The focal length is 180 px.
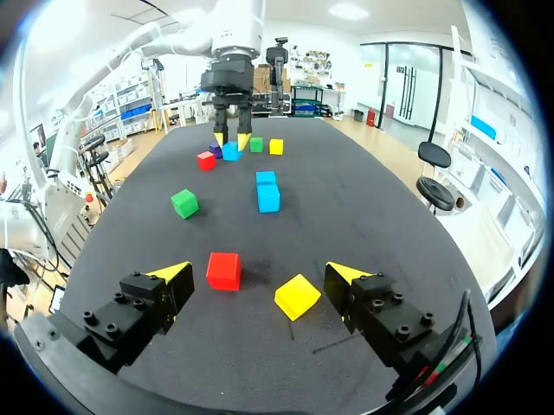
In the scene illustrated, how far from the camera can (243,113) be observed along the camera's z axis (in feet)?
1.023

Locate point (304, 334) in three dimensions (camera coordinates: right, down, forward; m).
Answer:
(0.038, 0.128, 0.138)

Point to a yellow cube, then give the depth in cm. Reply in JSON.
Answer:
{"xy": [298, 297], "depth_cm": 14.3}

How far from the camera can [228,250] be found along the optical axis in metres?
0.221

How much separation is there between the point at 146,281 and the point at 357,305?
9.4 centimetres

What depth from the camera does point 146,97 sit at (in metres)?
3.093

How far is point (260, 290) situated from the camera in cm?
17.9

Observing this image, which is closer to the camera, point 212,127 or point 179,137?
point 179,137

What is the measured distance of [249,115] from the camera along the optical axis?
316mm

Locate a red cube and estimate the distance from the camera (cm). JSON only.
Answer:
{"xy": [224, 270], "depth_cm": 16.6}

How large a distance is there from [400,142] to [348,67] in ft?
7.915

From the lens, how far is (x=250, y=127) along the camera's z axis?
33.2 cm

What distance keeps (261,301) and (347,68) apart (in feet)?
17.655

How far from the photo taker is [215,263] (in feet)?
0.563

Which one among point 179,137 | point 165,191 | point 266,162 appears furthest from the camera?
point 179,137

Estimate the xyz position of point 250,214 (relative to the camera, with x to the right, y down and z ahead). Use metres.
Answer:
(-0.022, 0.020, 0.272)

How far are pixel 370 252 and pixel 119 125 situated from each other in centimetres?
515.4

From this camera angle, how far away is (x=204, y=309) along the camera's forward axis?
15.8 centimetres

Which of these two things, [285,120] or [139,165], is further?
[285,120]
